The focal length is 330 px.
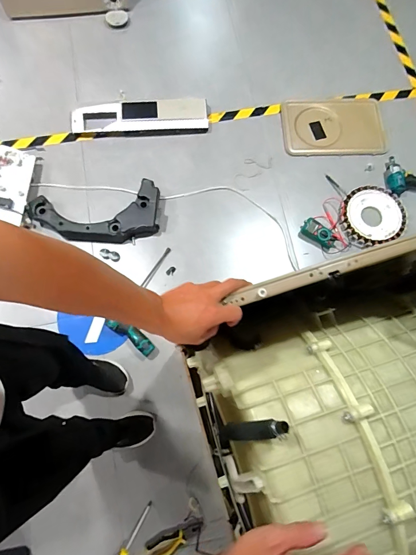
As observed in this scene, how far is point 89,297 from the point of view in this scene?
297 mm

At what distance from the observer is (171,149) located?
1.414 metres

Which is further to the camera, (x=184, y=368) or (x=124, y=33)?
(x=124, y=33)

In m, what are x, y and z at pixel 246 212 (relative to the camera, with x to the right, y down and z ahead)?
(0.158, -0.266, 1.351)

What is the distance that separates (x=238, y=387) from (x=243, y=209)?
3.132 feet

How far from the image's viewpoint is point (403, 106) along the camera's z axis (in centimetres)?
145.5

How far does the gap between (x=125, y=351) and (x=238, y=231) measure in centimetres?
63.3

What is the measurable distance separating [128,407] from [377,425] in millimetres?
883

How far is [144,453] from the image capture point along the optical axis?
3.734 ft

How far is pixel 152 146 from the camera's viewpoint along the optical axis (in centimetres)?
141.6

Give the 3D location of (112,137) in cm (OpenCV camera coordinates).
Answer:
(-41.2, -60.2, 142.2)

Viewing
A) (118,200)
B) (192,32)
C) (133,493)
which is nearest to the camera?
(133,493)

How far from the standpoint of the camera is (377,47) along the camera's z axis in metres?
1.510

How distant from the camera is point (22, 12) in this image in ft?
4.991

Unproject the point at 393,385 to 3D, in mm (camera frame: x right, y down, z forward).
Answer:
(287, 166, 512)

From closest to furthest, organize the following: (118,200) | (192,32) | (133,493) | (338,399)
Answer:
(338,399) → (133,493) → (118,200) → (192,32)

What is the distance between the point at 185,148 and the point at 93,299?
49.32 inches

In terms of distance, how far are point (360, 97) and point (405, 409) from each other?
4.708 ft

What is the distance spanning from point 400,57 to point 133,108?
123.5cm

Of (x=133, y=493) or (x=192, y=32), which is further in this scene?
(x=192, y=32)

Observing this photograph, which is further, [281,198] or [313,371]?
[281,198]

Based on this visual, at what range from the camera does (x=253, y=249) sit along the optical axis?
1311mm

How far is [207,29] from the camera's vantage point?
1.517m
